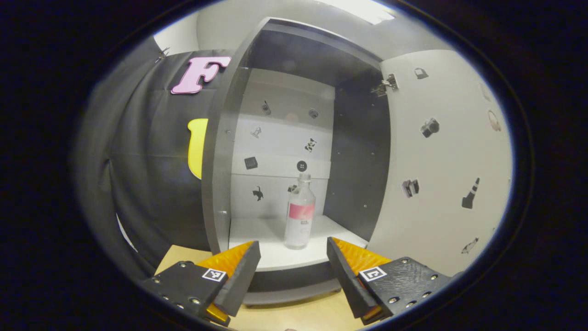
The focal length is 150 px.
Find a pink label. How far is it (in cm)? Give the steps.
Position in the image: (301, 212)
Endpoints: (289, 211), (314, 212)
Apparent size = sqrt((314 - 289)**2 + (212 - 211)**2) = 25 px
True size ~ 5.3 cm
Distance from the camera = focal length * true size / apparent size = 150 * 5.3 / 25 = 31.8 cm
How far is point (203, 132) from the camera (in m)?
0.556
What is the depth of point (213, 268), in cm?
7.8
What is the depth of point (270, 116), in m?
0.479
